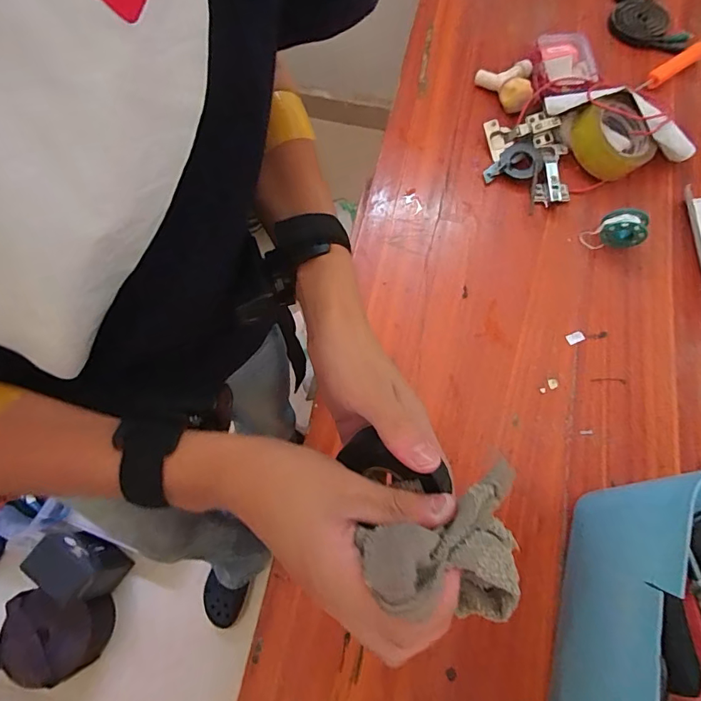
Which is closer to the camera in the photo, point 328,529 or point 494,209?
point 328,529

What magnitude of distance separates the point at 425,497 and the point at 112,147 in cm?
24.0

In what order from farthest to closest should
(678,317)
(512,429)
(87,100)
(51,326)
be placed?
1. (678,317)
2. (512,429)
3. (51,326)
4. (87,100)

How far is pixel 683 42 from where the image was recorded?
740mm

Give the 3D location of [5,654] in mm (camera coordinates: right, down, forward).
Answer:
(-808, 714, 1066)

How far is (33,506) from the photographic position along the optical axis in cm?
124.8

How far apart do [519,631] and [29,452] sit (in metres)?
0.476

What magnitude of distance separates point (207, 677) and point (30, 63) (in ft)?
4.572

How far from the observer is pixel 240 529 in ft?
3.232

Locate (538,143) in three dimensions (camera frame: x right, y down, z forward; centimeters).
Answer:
(27.9, -30.7, 67.4)

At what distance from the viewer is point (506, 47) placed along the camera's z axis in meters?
0.744

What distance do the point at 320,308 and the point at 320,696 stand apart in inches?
15.87

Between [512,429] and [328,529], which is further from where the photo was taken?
[512,429]

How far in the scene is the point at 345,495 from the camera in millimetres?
253

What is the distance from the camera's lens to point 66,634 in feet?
3.502

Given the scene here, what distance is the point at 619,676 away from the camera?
0.330 m

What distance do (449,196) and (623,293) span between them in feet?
0.874

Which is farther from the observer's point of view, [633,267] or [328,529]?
[633,267]

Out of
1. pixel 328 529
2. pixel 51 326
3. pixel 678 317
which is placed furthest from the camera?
pixel 678 317

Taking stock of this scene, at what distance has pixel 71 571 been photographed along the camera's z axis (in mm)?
1056

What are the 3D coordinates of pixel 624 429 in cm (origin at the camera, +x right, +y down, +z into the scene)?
(33.0, 9.5, 54.6)

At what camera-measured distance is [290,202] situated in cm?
34.5
